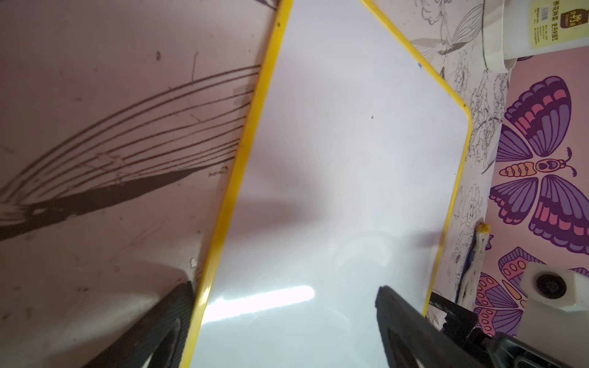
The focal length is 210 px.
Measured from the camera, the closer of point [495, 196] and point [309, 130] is point [309, 130].
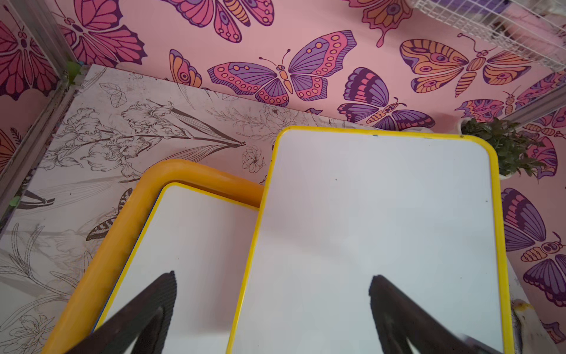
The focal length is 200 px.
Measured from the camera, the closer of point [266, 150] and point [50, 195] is point [50, 195].
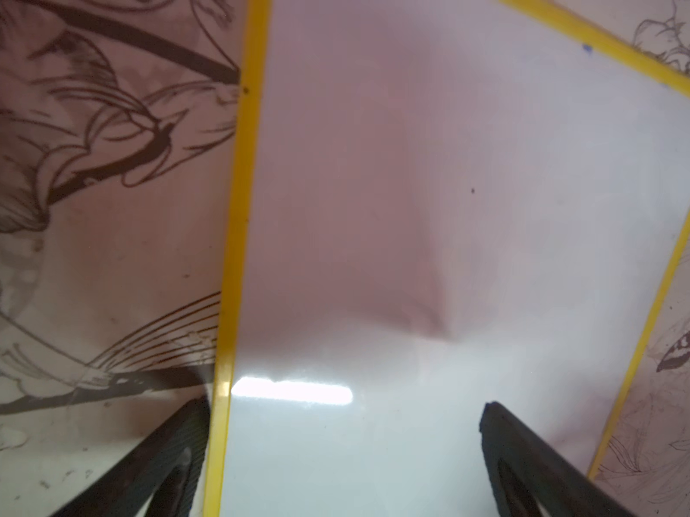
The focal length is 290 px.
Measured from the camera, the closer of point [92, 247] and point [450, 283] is point [92, 247].
